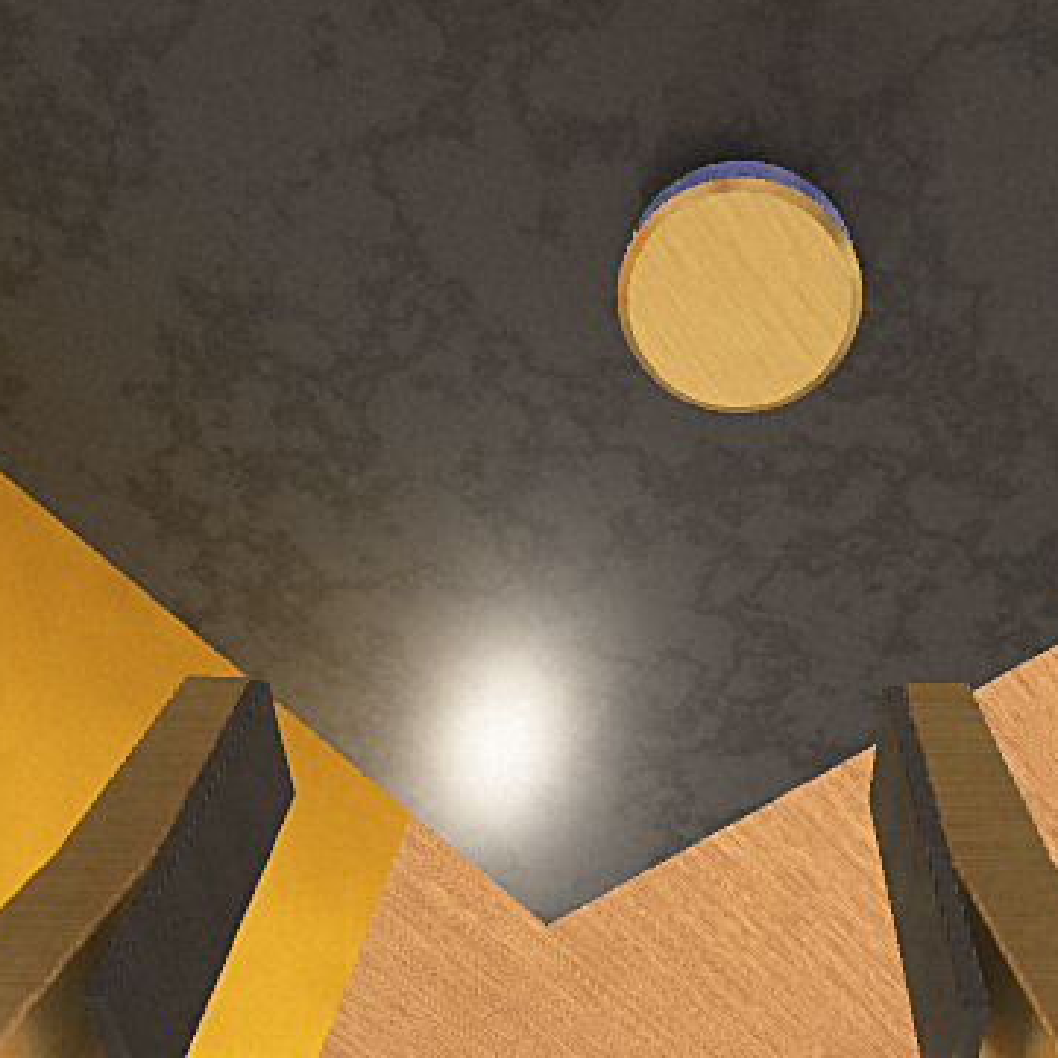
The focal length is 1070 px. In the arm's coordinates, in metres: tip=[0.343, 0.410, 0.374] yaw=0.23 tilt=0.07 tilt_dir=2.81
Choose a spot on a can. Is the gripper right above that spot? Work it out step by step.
Can: pixel (740, 288)
Where the gripper would land: (697, 164)
Offset right in the image: about 0.017 m
Offset up in the image: about -0.034 m
Image right, in the arm's axes = (cos(yaw), sin(yaw)) = (cos(0.23), sin(0.23)) = (0.974, 0.228)
Image up, in the arm's axes = (-sin(yaw), cos(yaw)) = (-0.228, 0.974)
Move = offset right * image right + offset up * image up = 0.017 * (0.974, 0.228) + (-0.034) * (-0.228, 0.974) = (0.024, -0.029) m
Target = tip + move = (0.343, 0.410) + (0.024, -0.029) = (0.367, 0.381) m
Distance to move = sqrt(0.024^2 + (-0.029)^2) = 0.038 m
Lined up (within 0.02 m)? 0.038 >= 0.02, so no
